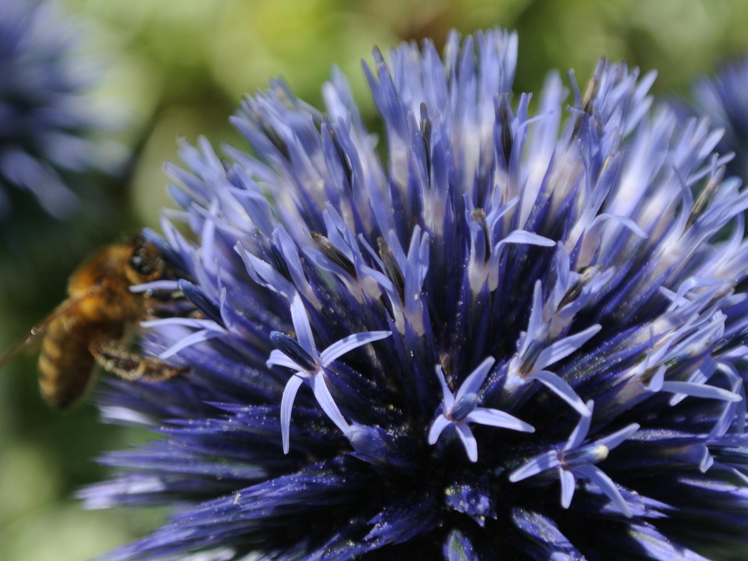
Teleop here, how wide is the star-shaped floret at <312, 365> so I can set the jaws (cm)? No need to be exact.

The star-shaped floret at <312, 365>: about 1 centimetre.

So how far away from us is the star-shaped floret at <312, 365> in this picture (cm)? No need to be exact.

The star-shaped floret at <312, 365> sits about 9 centimetres away.

